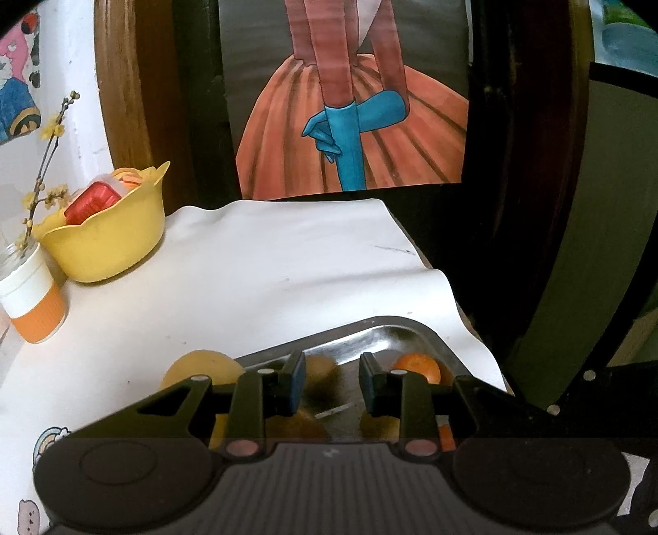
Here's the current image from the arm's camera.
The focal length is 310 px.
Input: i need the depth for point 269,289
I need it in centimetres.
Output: ~27.8 cm
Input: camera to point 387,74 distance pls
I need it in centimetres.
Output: ~55.6 cm
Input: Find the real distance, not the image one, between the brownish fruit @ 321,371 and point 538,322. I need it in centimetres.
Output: ~76.5 cm
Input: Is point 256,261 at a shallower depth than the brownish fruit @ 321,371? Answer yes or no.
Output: no
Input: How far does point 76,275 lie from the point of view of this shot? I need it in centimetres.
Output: ~27.3 cm
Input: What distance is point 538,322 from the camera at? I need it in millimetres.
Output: ~696 mm
